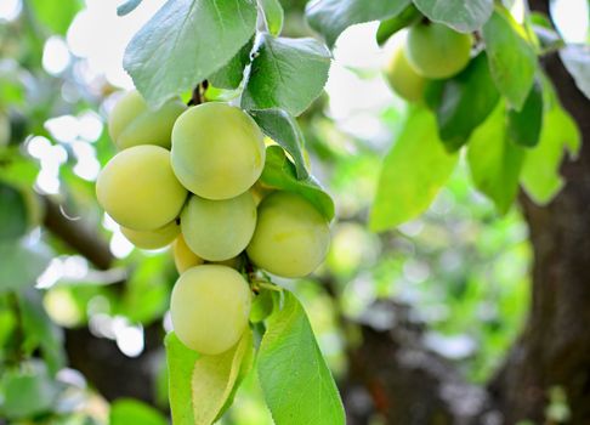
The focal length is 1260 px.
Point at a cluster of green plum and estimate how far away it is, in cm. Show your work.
Pixel: (205, 210)
Opposite edges: (135, 91), (247, 324)
Apparent span = sqrt((247 - 135)^2 + (324 - 91)^2) = 259 px
True span: about 10.3 cm
Distance from the camera = focal length * true span / apparent span = 1260 * 10.3 / 259 = 50.1 cm
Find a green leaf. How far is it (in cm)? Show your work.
Pixel: (412, 173)
Opposite edges: (384, 230), (434, 115)
Apparent span = sqrt((434 - 384)^2 + (230 - 115)^2) = 125 px
True span: about 7.2 cm
Distance from the camera = focal length * true span / apparent span = 1260 * 7.2 / 125 = 72.6 cm
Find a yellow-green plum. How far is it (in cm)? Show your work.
Pixel: (217, 151)
Opposite edges: (193, 107), (239, 193)
Apparent span = sqrt((239 - 193)^2 + (193 - 107)^2) = 98 px
True span: about 3.7 cm
Distance from the camera = focal length * true span / apparent span = 1260 * 3.7 / 98 = 47.6 cm
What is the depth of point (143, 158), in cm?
50.2
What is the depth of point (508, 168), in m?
0.700
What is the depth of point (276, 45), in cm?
50.6
